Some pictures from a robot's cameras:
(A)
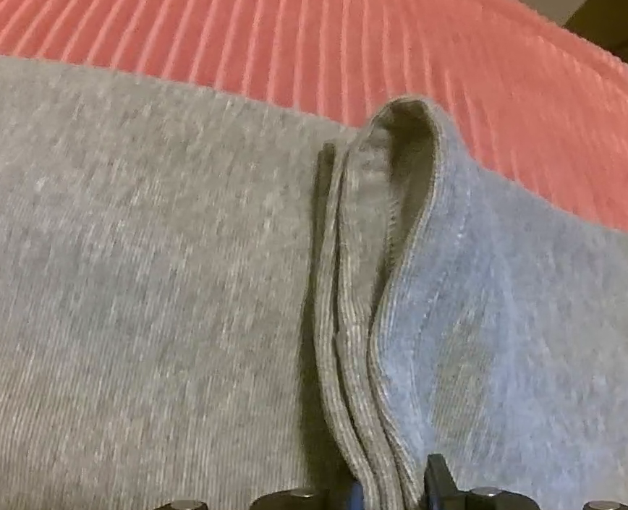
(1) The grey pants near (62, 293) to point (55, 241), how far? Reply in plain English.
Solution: The distance is about 1.7cm.
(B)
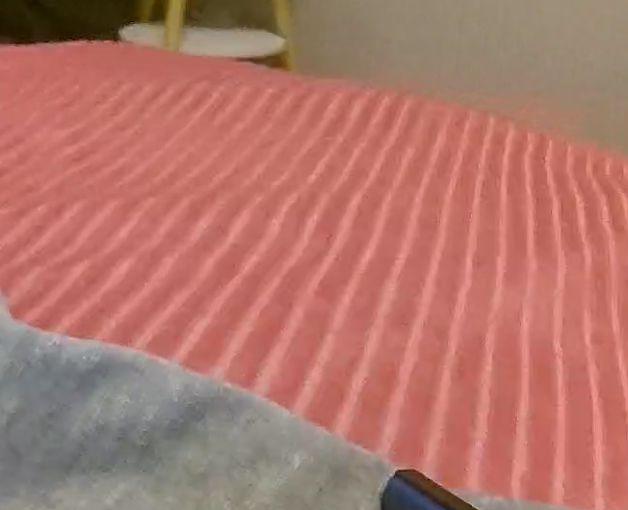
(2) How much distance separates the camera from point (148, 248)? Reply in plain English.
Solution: I'd estimate 25.1cm.
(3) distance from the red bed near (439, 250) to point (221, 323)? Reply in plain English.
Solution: About 10.4cm.
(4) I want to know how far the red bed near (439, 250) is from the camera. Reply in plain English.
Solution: 28.2cm from the camera.
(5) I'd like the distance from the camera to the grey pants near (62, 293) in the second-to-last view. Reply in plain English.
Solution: Estimated at 14.6cm.
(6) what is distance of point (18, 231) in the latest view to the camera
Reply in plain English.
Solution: 24.8cm, roughly.
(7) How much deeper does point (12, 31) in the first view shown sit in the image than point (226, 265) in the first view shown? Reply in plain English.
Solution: Just about 5.0cm.
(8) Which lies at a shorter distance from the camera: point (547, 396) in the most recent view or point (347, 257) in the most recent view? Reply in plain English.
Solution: Looks like point (547, 396) in the most recent view.
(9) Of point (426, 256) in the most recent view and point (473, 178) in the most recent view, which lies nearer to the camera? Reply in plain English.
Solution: Point (426, 256) in the most recent view is nearer the lens.
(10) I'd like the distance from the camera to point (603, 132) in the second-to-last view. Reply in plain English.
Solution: Maybe 37.5cm.
